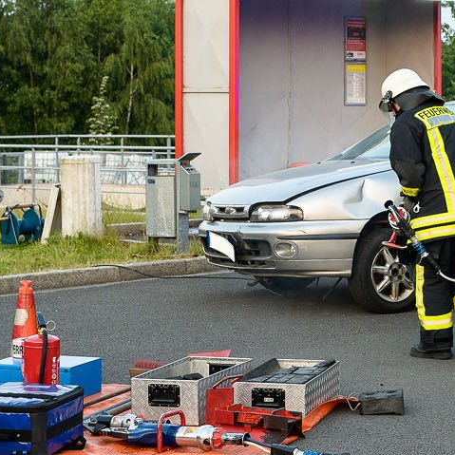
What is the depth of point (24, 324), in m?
7.016
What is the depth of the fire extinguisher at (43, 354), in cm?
588.7
